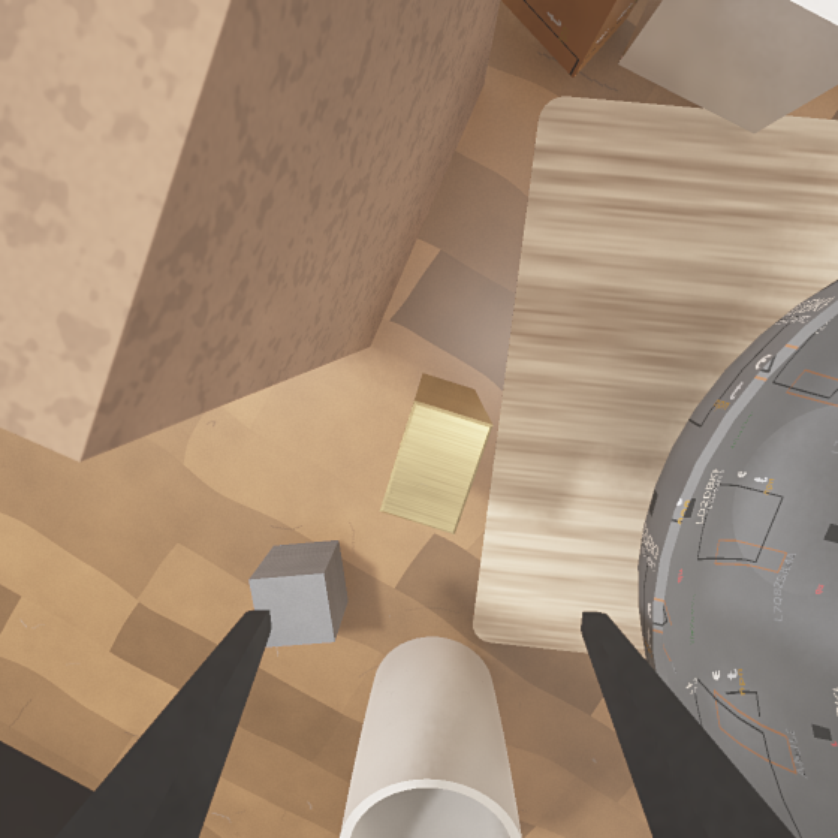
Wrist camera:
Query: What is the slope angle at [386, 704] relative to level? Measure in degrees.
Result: 88
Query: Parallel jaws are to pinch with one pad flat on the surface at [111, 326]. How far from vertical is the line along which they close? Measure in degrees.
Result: 0
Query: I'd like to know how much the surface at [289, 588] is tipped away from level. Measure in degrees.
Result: 0
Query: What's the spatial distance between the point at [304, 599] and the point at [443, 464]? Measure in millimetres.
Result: 94
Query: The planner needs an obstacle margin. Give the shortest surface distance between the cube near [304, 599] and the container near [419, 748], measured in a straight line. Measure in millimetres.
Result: 29
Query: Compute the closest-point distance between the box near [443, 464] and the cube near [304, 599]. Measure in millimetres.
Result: 49
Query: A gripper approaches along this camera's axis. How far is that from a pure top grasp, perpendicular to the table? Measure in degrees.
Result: 12
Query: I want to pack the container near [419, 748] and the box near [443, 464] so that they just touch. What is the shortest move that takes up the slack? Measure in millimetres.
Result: 79
